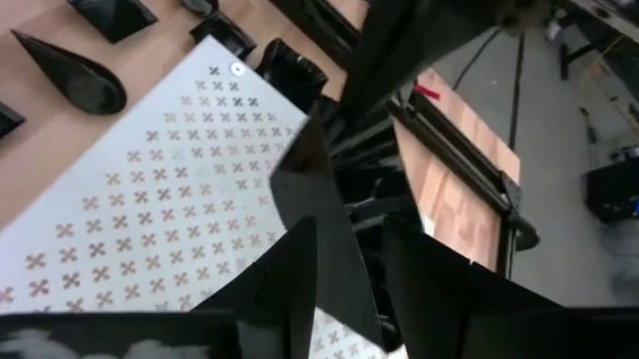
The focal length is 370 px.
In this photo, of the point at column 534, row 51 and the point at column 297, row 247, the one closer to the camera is the point at column 297, row 247.
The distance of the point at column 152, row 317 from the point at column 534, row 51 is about 4.24 m.
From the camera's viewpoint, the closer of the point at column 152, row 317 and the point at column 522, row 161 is the point at column 152, row 317.
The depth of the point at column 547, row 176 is 2.73 m.
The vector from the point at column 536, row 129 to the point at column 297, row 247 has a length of 3.34 m.
